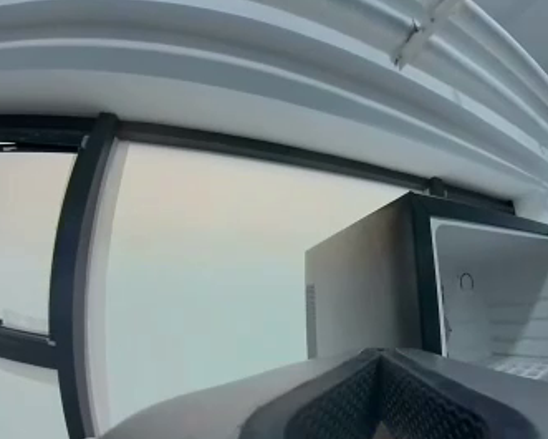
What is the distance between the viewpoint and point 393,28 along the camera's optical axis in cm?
67.7

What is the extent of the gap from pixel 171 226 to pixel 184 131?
0.391 metres

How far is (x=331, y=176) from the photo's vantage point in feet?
3.896

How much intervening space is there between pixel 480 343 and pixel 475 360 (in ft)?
0.133

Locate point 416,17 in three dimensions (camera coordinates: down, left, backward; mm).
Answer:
(-726, -423, -640)

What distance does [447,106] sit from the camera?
97.2cm

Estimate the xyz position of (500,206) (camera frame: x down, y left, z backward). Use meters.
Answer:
(-0.117, -1.606, -1.307)

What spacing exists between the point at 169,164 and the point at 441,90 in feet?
4.084

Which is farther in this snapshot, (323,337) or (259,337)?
(259,337)

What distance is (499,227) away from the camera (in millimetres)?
212

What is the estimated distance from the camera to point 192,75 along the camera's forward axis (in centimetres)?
84.2

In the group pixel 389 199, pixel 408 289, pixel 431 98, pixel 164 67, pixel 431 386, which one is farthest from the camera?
pixel 389 199

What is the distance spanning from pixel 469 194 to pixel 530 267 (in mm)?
1253

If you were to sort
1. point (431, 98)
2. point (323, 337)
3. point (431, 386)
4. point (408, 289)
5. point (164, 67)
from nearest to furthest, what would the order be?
point (431, 386) < point (408, 289) < point (323, 337) < point (164, 67) < point (431, 98)

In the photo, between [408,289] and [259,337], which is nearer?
[408,289]

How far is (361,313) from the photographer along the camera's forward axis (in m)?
0.260

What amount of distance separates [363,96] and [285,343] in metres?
1.065

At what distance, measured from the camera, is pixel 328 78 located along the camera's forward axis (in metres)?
0.952

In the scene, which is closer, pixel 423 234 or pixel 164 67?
pixel 423 234

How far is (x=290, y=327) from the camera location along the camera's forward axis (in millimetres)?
951

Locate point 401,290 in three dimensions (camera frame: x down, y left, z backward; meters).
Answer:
(0.064, -0.108, -0.193)

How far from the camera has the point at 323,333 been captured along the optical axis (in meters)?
0.373

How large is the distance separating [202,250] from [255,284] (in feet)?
0.774
